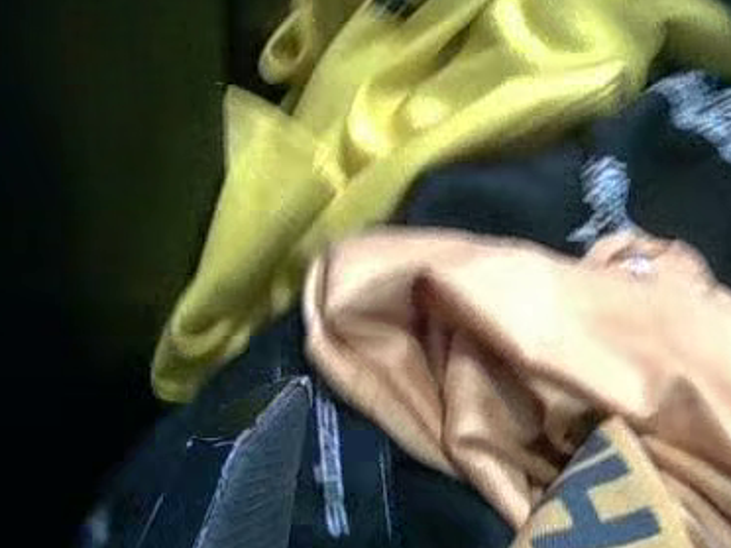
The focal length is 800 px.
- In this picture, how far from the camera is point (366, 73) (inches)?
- around 10.6in
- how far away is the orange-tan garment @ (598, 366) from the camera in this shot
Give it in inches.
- around 5.9in
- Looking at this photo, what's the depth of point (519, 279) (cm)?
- around 16.1cm
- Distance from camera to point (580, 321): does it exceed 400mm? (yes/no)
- no
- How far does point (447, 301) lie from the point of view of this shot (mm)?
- around 150mm
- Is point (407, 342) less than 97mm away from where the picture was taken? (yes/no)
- no
